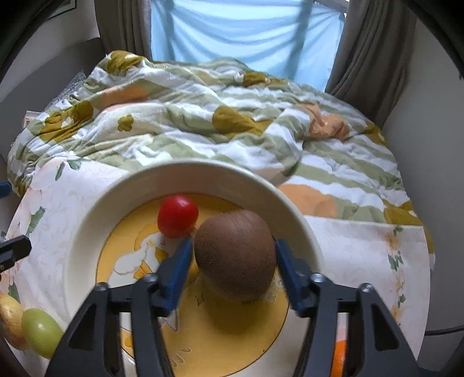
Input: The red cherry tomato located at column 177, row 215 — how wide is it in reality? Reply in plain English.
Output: Maybe 3.1cm.
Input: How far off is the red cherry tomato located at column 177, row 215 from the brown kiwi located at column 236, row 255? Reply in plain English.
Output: 5.6cm
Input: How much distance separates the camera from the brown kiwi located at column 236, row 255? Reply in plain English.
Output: 9.6cm or so.
